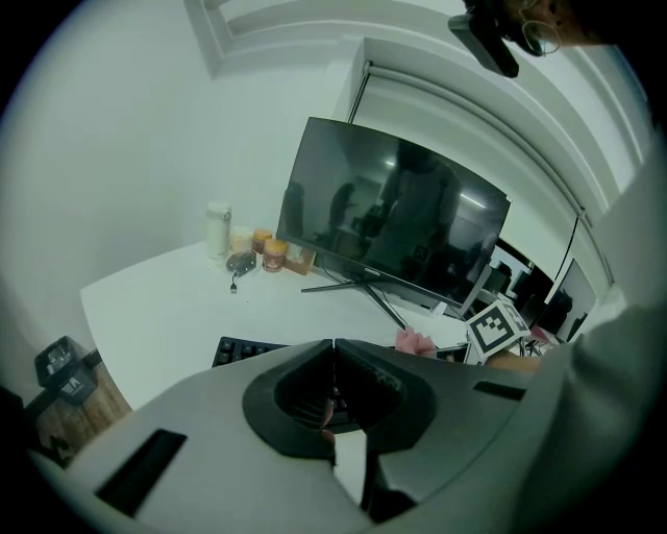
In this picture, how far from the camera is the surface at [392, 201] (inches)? Around 14 inches
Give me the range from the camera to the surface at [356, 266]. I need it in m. Around 0.43 meters
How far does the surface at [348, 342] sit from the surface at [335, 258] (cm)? Around 35 centimeters
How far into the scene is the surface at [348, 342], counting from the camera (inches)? Around 4 inches
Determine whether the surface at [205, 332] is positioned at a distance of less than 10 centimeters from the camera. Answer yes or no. No
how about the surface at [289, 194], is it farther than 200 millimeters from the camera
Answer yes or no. Yes
